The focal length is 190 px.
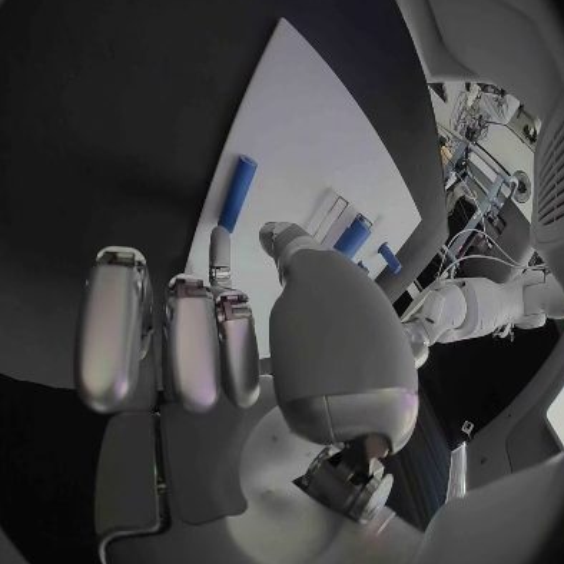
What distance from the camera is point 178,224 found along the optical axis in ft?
0.458

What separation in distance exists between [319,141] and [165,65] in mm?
125

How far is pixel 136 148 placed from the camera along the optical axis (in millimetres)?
89

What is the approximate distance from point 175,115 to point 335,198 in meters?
0.163

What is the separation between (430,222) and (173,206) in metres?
0.513

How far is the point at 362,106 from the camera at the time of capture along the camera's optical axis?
0.455 feet

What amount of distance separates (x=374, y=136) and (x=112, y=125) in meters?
0.225

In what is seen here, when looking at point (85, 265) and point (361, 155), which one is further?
point (361, 155)

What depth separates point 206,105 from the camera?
0.312ft

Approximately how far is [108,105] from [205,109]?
0.208ft

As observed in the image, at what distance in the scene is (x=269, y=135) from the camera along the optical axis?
0.408 feet

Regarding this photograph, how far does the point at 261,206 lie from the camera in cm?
16.4

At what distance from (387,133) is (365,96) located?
2.12 inches

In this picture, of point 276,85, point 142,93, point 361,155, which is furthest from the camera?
point 361,155

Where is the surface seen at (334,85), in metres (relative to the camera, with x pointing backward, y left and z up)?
(-0.117, -0.045, 0.121)

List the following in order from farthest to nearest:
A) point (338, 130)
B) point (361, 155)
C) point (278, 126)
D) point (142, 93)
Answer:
point (361, 155) → point (338, 130) → point (278, 126) → point (142, 93)

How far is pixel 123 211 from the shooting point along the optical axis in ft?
0.357

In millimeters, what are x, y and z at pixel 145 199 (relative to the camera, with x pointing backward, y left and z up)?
(-113, 100, 48)

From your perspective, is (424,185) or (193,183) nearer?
(193,183)

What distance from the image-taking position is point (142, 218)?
4.75 inches

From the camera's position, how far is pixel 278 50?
0.286 ft

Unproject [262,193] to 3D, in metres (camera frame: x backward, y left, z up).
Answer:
(-0.156, 0.016, 0.060)

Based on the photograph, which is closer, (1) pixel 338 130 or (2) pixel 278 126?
(2) pixel 278 126
